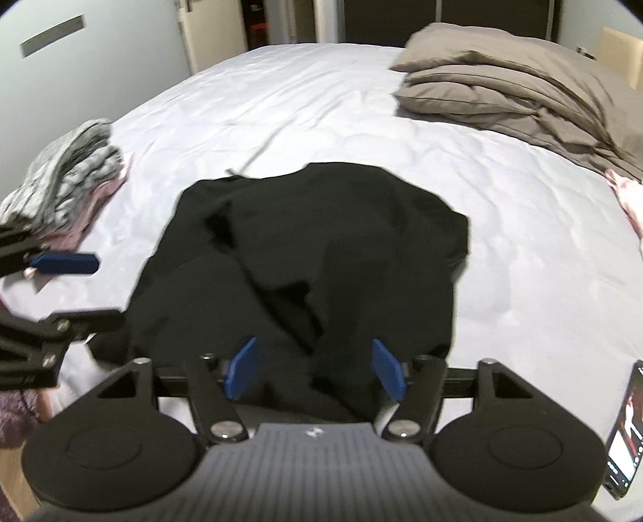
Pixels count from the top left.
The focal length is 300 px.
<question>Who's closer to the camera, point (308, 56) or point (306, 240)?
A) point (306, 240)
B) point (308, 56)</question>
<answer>A</answer>
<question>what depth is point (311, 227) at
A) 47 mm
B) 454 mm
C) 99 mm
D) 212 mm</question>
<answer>D</answer>
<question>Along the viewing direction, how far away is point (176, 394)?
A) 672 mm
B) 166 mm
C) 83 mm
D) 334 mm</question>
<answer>C</answer>
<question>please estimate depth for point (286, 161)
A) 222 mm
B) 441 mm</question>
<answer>B</answer>
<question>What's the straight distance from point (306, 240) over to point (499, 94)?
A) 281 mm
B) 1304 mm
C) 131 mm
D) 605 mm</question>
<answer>D</answer>
